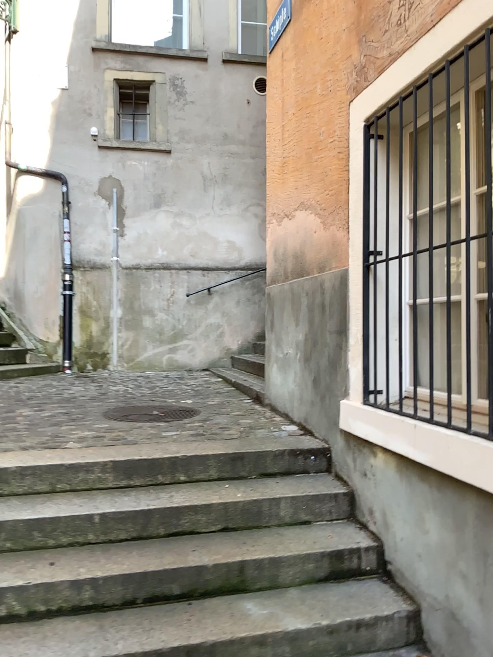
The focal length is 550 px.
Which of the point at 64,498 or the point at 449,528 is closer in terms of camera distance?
the point at 449,528

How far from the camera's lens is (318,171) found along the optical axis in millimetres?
3287

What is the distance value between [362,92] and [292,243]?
3.97 ft

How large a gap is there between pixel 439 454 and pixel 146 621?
1.32 meters

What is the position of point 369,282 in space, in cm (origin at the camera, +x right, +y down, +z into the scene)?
(62, -23, 279)

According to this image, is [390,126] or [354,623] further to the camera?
[390,126]

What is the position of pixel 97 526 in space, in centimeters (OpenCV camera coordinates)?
(-70, 93, 255)

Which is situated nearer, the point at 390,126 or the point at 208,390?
the point at 390,126

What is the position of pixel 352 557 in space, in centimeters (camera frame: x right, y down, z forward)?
(48, 106, 253)

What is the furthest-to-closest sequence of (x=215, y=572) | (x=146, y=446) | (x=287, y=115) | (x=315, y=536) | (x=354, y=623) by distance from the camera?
(x=287, y=115) → (x=146, y=446) → (x=315, y=536) → (x=215, y=572) → (x=354, y=623)

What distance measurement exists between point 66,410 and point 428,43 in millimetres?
3238

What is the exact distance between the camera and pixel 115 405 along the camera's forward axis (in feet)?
13.7

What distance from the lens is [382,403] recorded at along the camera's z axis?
265cm

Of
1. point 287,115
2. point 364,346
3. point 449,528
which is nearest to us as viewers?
point 449,528

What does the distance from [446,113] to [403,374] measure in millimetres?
1157

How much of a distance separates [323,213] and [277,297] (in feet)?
3.28

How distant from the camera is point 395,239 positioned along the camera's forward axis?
2.81 meters

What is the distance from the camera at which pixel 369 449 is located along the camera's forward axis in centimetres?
266

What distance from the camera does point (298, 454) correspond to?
10.4ft

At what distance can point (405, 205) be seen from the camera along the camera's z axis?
2.75 m

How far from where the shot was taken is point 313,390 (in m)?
3.34

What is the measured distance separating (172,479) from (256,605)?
2.78 ft

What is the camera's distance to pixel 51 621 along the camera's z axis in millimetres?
2160
